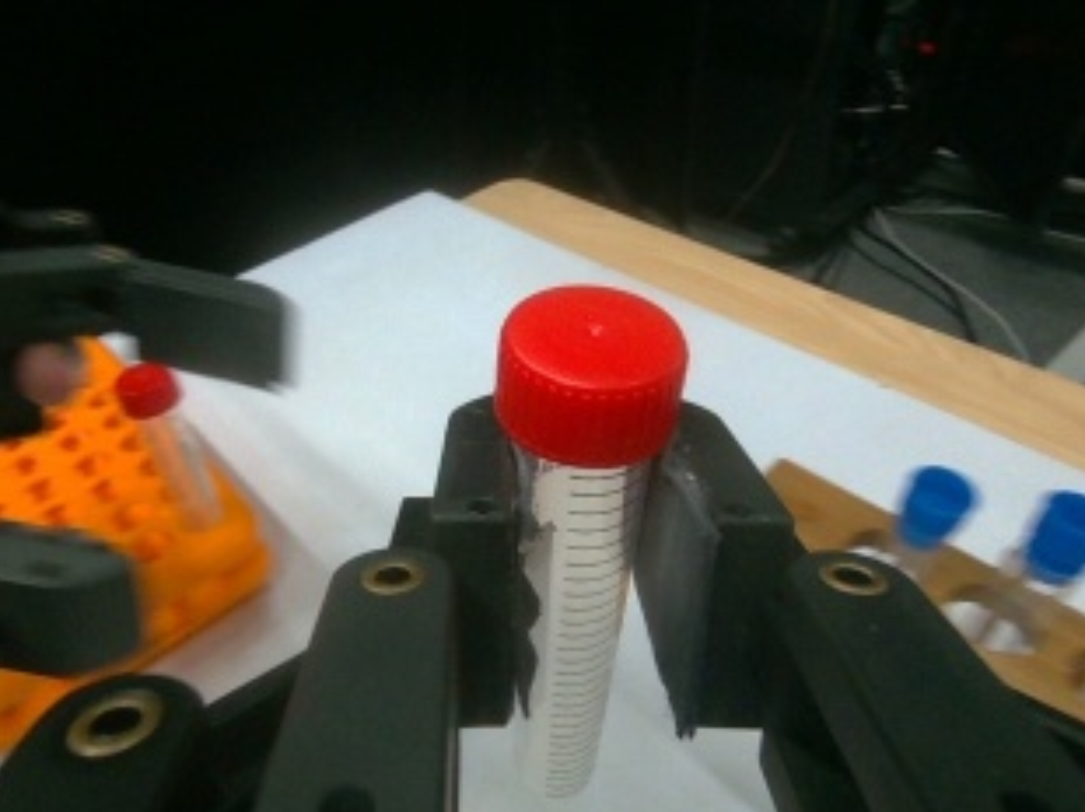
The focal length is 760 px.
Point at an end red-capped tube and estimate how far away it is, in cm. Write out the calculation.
Position in the image: (593, 351)
Edges: (497, 365), (682, 388)
Size in the image = √((682 - 497)² + (388 - 365)²) = 186 px
True size ≈ 1.7 cm
Depth = focal length × true size / size in the image = 760 × 1.7 / 186 = 6.9 cm
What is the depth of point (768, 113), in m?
1.427
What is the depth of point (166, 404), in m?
0.261
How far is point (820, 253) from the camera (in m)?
1.682
